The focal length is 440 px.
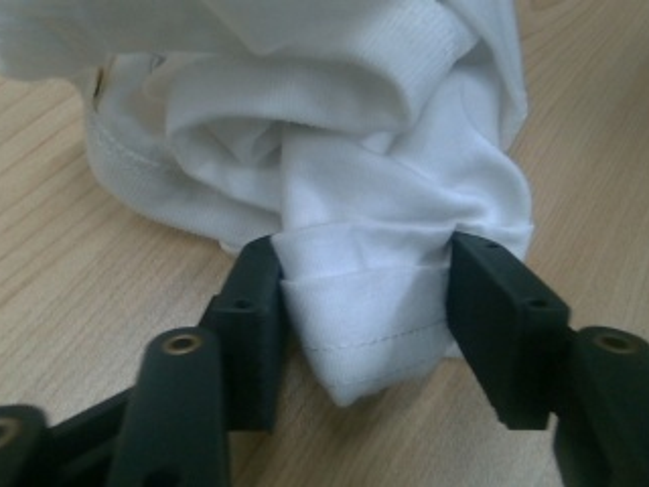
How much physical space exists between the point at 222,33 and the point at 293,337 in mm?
65

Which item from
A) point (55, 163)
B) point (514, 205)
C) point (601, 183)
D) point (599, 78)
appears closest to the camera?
point (514, 205)

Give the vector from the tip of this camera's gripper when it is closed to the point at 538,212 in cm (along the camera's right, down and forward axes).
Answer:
(5.7, -1.7, 2.3)

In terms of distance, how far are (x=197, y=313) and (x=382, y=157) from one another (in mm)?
60

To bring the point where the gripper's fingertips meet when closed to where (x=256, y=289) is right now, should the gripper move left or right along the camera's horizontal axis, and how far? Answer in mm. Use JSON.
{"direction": "left", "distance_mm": 20}

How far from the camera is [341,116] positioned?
7.9 centimetres

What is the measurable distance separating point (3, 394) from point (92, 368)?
0.74 inches

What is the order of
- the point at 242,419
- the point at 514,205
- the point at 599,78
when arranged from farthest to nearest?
the point at 599,78 > the point at 514,205 > the point at 242,419

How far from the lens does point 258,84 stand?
0.078m

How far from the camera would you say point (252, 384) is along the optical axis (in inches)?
2.66

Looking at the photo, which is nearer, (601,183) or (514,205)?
(514,205)

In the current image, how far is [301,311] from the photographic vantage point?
7.8 centimetres

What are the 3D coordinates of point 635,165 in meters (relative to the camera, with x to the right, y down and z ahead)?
(0.107, -0.027, 0.151)

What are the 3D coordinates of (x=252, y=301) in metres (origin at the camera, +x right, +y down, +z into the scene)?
(-0.011, 0.009, 0.069)

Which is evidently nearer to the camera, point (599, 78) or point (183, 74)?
point (183, 74)

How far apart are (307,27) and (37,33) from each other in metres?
0.044

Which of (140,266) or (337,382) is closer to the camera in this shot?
(337,382)

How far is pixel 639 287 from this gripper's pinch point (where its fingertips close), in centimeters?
8.7

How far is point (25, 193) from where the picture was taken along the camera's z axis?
11.6 cm

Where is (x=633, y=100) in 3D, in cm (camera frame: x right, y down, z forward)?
(11.5, -5.3, 16.3)

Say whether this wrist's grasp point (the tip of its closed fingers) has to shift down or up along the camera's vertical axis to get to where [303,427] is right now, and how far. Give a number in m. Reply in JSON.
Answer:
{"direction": "down", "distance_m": 0.035}

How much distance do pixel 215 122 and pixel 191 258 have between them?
4.4 cm

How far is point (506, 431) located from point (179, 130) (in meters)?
0.102

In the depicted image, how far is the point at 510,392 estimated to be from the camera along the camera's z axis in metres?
0.067

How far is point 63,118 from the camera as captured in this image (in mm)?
127

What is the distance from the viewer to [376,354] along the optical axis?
7.9 centimetres

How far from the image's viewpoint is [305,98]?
78 mm
